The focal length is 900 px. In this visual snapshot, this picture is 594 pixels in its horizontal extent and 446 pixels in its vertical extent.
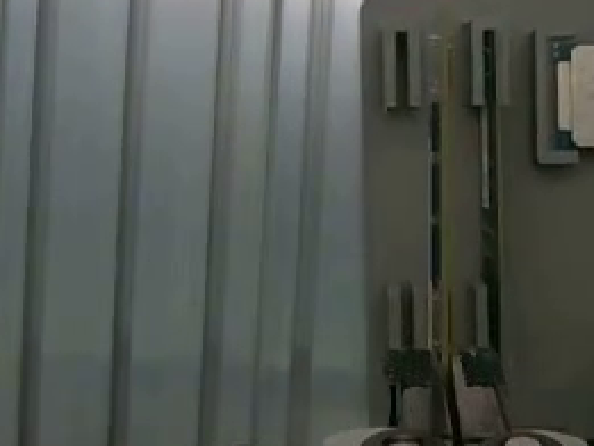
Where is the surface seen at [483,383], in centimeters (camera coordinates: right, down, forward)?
(3.0, 2.5, 14.4)

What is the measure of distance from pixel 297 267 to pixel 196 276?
44 mm

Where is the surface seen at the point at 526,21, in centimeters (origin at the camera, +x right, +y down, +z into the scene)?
(9.9, -8.6, 37.1)

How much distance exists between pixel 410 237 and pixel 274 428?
0.105 m

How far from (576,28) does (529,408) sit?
16.6 centimetres

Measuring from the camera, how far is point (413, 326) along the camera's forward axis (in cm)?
38.2

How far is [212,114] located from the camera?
15.57 inches

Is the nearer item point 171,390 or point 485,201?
point 485,201

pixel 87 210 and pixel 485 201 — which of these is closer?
pixel 485 201

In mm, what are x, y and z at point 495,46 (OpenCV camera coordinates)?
(80, -71, 351)

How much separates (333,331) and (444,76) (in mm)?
122

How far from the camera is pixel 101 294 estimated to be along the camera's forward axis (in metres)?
0.410

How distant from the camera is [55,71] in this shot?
398mm

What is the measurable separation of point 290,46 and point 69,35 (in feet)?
0.317

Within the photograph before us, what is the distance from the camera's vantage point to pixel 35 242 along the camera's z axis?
1.342 feet

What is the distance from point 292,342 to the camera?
405mm

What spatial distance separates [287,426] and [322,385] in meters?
0.024

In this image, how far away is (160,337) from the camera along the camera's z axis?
1.346 ft

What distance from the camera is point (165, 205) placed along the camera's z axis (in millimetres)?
402

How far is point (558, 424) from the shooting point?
0.394 metres
